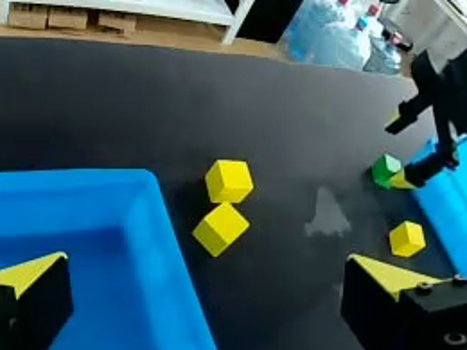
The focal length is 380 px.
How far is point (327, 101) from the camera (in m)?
0.544
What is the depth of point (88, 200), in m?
0.247
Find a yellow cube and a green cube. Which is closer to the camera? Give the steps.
Yellow cube: pixel (221, 223), depth ≈ 30.0 cm
Green cube: pixel (387, 167), depth ≈ 44.8 cm
Compare the depths: 30.0 < 44.8
Answer: yellow cube
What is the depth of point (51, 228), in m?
0.258
